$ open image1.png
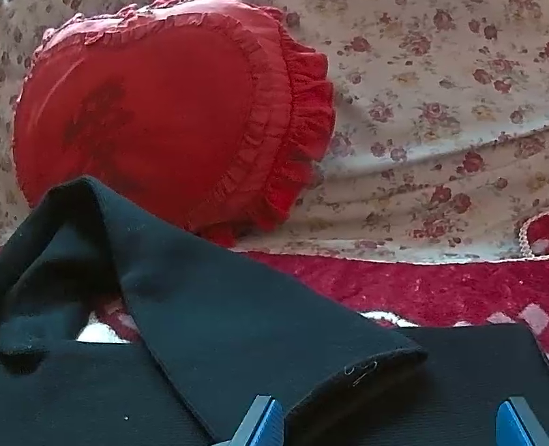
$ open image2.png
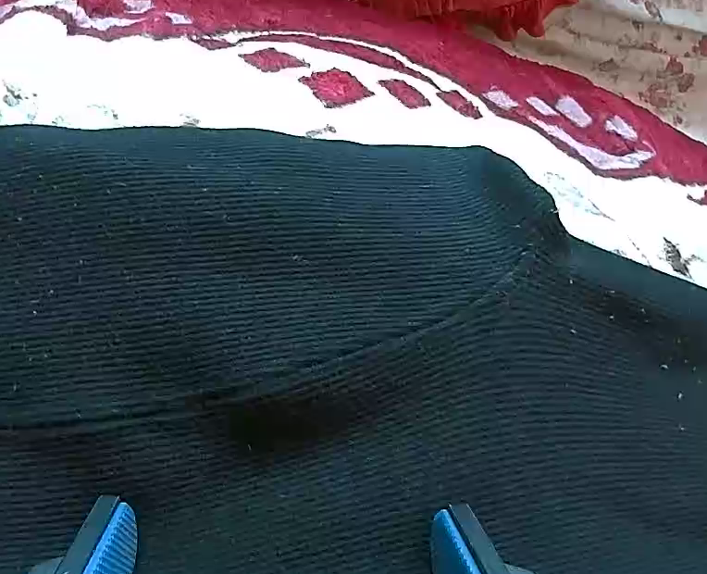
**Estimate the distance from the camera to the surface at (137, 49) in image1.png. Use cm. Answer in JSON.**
{"answer_cm": 41.9}

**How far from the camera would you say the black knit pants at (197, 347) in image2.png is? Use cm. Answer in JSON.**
{"answer_cm": 11.8}

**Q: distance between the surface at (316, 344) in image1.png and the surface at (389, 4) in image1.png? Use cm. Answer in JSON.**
{"answer_cm": 46.8}

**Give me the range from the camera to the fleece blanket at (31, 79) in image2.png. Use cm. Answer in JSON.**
{"answer_cm": 18.4}

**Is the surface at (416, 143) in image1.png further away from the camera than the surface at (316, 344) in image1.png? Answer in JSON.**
{"answer": true}

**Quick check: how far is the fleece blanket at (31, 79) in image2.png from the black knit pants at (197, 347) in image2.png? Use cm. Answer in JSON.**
{"answer_cm": 14.6}

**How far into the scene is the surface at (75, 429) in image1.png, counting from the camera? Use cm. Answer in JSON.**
{"answer_cm": 19.6}

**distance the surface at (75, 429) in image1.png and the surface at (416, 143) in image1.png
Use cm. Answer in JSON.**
{"answer_cm": 42.9}

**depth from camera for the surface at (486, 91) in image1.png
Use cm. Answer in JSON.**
{"answer_cm": 45.2}

